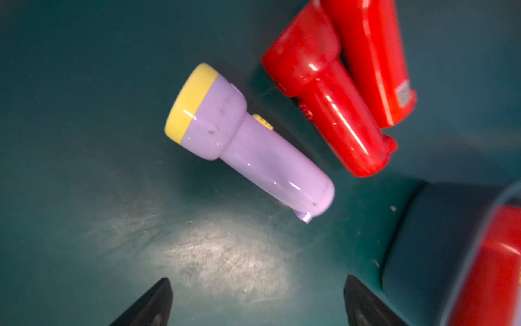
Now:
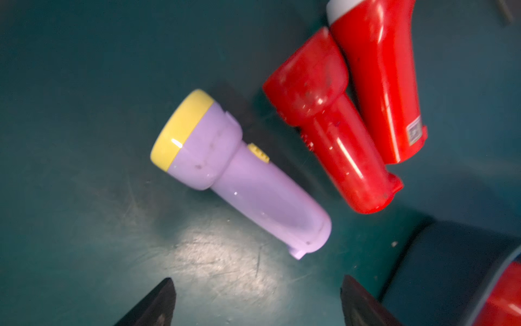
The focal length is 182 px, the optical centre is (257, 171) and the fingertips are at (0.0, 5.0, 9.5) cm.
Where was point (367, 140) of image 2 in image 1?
[361, 105]
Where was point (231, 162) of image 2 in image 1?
[238, 131]
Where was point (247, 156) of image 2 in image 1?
[253, 125]
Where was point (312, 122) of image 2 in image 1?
[310, 89]
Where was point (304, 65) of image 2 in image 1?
[299, 35]
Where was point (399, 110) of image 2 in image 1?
[388, 73]
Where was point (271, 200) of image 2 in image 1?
[277, 165]
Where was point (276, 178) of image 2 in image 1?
[280, 144]
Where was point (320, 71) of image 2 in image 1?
[314, 39]
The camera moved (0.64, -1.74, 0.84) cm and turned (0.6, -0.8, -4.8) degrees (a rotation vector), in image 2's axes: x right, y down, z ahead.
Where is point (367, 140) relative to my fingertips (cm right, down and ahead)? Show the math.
Match in image 1: (361, 105)
Lens distortion: small, but non-square pixels can throw off triangulation
Depth ≈ 11.8 cm
Right of the camera = (x - centre x) * depth / focal length = (367 - 257) * 11.8 / 182 = 7.1 cm
Down from the camera = (y - centre y) * depth / focal length = (140 - 171) * 11.8 / 182 = -2.0 cm
Offset = (right, down, depth) - fingertips = (7.1, -2.0, 11.8) - (0.0, 5.0, 9.5) = (7.1, -7.0, 2.3) cm
Between the fingers? no
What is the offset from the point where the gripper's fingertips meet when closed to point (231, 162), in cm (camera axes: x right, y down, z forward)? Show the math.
Match in image 1: (238, 131)
Lens distortion: small
With the camera's turn undone = (238, 131) rotated by (-0.6, 0.8, 4.8) degrees = (244, 132)
Disparity in y = 132 - 162 = -30 px
Pixels from centre = 132 - 171 = -39 px
Depth = (focal length * move down - pixels from centre * move ahead) / disparity = (182 * (-1.74) - (-39) * 0.84) / (-30) = (-316.68 - (-32.76)) / (-30) = -283.92 / (-30) = 9.5 cm
Right of the camera = (x - centre x) * depth / focal length = (231 - 257) * 9.5 / 182 = -1.4 cm
Down from the camera = (y - centre y) * depth / focal length = (162 - 171) * 9.5 / 182 = -0.5 cm
Offset = (right, down, depth) - fingertips = (-1.4, -0.5, 9.5) - (0.0, 5.0, 9.5) = (-1.4, -5.5, 0.0) cm
Between the fingers? no
